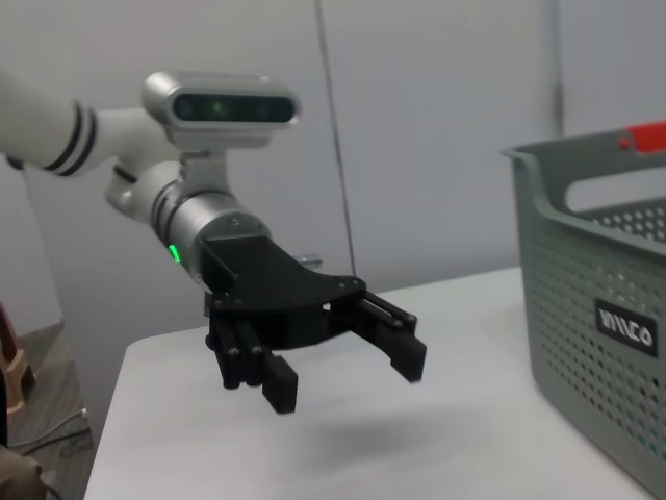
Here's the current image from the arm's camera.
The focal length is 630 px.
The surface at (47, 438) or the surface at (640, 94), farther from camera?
The surface at (47, 438).

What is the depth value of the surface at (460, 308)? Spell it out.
Seven hundred thirty-eight millimetres.

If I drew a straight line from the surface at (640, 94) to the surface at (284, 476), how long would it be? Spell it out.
Seven hundred twenty-five millimetres.

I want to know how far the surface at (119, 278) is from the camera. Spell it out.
Eight hundred sixty-one millimetres.

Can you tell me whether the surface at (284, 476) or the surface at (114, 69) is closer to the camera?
The surface at (284, 476).

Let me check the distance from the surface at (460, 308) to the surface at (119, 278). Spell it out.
Four hundred fifty-nine millimetres.

